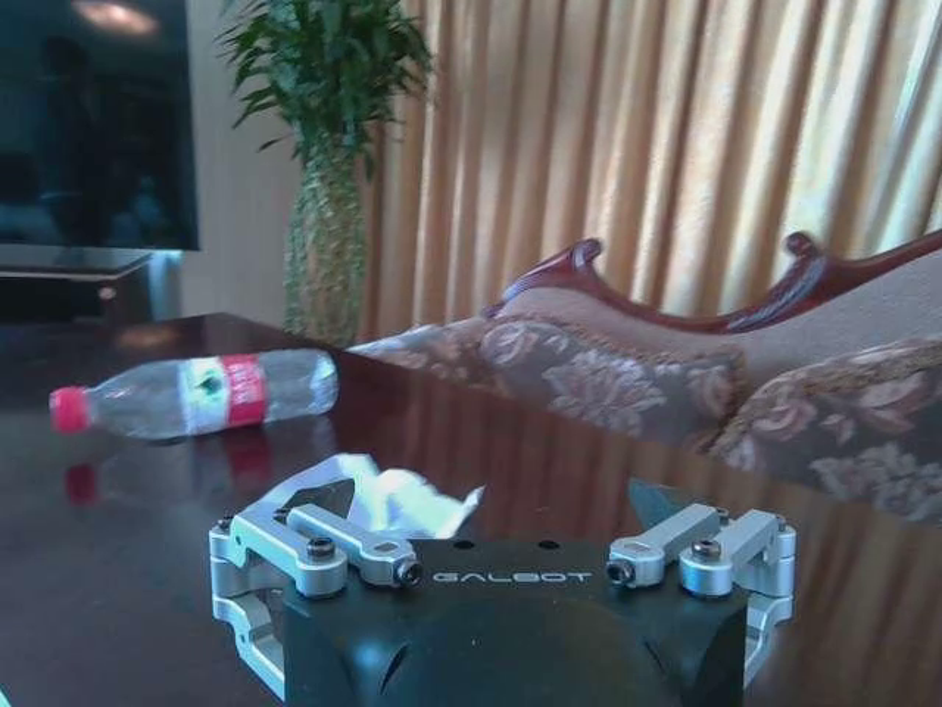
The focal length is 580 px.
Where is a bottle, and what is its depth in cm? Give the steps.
Pixel: (197, 396)
Opposite edges: (190, 358), (198, 435)
Span in the image = √((198 − 190)² + (435 − 358)²) = 77 px
Real span ≈ 6.2 cm
Depth = focal length × real span ÷ span in the image = 580 × 6.2 ÷ 77 = 46.7 cm
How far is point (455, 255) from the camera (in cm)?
266.6
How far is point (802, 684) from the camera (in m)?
0.267
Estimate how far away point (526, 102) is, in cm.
235.6
